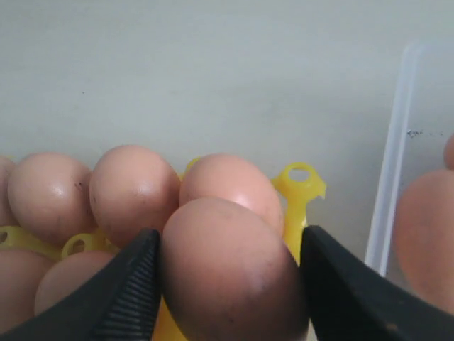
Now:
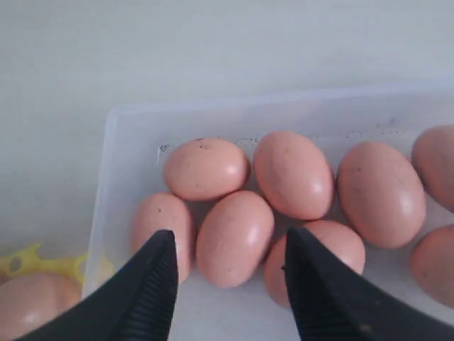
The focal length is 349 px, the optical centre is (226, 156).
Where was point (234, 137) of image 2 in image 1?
out of view
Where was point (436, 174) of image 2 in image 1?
out of view
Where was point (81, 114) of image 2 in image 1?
[277, 93]
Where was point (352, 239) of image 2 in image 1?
out of view
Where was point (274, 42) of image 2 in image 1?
out of view
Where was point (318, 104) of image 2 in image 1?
out of view
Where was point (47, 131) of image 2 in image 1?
[230, 105]
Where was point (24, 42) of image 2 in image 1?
[214, 22]
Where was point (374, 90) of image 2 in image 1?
out of view
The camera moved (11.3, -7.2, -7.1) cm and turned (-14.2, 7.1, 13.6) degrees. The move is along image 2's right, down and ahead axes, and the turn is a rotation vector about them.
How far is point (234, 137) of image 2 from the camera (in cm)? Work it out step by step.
In image 1: out of view, so can't triangulate
Depth ≈ 26.1 cm
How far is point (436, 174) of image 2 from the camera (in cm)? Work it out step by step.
In image 1: out of view, so can't triangulate
Depth ≈ 17.8 cm
